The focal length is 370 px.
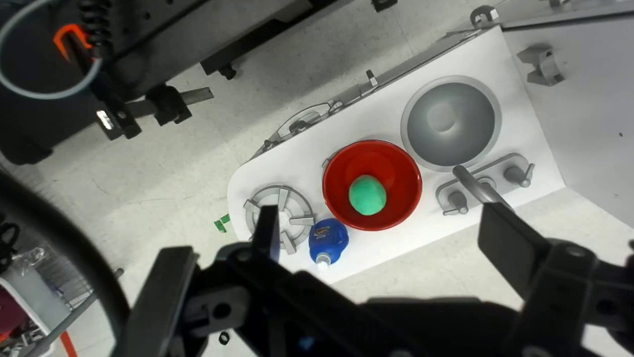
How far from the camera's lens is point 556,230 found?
1167 mm

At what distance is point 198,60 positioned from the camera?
36.4 cm

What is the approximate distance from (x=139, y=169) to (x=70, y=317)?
51.5cm

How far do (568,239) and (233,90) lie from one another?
115.0 centimetres

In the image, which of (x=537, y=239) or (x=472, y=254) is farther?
(x=472, y=254)

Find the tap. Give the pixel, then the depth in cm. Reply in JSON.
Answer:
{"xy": [479, 187], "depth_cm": 57.0}

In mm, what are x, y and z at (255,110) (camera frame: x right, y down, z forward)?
(-190, -211, 1160)

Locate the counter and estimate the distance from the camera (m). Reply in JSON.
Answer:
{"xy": [365, 125], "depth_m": 0.685}

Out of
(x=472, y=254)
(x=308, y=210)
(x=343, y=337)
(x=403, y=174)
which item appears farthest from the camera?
(x=472, y=254)

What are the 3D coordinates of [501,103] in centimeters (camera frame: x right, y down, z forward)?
(31.8, -13.0, 64.2)

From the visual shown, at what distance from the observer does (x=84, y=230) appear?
1340mm

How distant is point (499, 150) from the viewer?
2.171 feet

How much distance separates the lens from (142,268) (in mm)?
1375

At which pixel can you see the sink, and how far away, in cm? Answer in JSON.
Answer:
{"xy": [467, 141], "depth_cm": 66.4}

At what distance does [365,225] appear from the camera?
64.2cm

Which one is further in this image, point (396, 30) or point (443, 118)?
point (396, 30)

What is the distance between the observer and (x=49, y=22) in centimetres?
34.6

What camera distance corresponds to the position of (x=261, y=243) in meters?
0.124

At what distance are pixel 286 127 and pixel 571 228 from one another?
3.164 ft

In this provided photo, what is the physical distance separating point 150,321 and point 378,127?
0.629 meters
